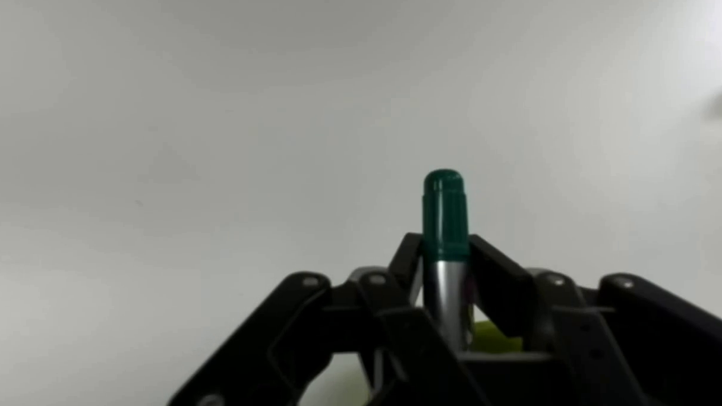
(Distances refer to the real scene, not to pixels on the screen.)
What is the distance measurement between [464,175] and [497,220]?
3.7 centimetres

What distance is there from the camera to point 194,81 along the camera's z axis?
287 millimetres

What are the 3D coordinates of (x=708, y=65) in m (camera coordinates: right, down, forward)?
(0.274, -0.109, 0.344)

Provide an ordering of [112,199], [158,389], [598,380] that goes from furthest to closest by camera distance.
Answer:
[112,199] > [158,389] > [598,380]

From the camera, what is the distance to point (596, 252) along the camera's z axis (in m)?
0.280

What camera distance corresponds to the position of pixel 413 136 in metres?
0.293

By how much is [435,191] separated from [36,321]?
0.727ft

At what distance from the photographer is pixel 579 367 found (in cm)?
8.2

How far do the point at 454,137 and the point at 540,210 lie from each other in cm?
7.4

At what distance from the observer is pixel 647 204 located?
29.6 cm

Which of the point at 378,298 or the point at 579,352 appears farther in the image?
the point at 378,298

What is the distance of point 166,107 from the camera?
0.915 feet

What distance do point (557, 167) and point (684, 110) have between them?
0.397 feet

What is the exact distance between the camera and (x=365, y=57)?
30.9 centimetres

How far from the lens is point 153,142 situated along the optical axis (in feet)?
0.888

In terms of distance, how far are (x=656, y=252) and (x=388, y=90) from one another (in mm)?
208

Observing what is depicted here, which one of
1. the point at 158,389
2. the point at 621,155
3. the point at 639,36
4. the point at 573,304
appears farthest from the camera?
the point at 639,36

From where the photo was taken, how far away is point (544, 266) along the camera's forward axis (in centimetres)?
27.3

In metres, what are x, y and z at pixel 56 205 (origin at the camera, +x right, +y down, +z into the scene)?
(-0.175, 0.001, 0.252)

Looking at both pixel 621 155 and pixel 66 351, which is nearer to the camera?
pixel 66 351

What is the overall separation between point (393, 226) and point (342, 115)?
0.271 feet

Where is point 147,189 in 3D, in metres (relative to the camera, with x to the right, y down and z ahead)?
(-0.127, -0.008, 0.260)

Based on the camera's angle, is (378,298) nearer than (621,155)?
Yes
